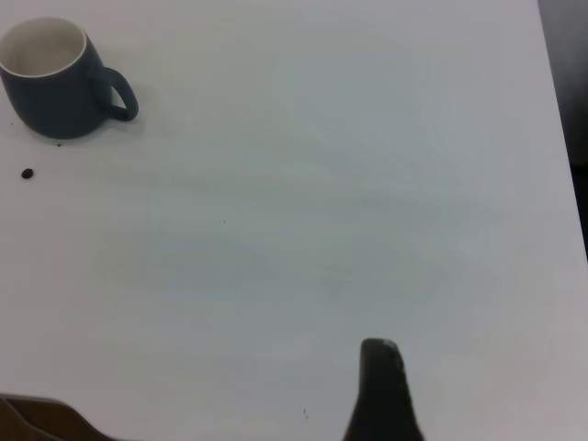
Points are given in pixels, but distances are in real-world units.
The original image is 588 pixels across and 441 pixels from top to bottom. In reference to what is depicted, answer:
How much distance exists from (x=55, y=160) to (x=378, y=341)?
34.9 centimetres

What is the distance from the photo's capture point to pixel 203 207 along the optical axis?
0.526m

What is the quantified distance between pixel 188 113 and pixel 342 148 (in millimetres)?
162

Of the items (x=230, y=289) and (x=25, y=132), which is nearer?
(x=230, y=289)

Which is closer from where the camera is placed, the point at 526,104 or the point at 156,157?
the point at 156,157

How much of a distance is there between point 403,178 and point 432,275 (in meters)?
0.104

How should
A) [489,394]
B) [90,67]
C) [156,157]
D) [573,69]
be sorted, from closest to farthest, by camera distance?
[489,394] < [90,67] < [156,157] < [573,69]

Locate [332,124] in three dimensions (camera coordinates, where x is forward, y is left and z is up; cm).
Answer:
(57.8, -4.5, 10.4)

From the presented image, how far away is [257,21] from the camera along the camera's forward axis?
2.115 feet

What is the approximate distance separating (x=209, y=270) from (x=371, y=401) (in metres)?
0.406

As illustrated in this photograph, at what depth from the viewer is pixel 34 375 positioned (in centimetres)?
44.7

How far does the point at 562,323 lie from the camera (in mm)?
483

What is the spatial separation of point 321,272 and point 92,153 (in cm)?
25.3

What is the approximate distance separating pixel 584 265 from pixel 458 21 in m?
0.317

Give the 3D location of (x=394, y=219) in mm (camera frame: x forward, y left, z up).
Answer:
(526, -99, 6)

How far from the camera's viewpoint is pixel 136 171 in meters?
0.542

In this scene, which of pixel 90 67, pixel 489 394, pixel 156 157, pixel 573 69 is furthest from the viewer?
pixel 573 69

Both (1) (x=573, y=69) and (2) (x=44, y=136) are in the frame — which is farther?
(1) (x=573, y=69)

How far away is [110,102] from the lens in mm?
548

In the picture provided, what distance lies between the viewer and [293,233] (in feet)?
1.691

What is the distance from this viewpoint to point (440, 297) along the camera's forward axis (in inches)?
19.31

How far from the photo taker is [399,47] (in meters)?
0.633

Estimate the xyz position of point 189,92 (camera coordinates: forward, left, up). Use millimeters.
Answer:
(591, 105, 140)
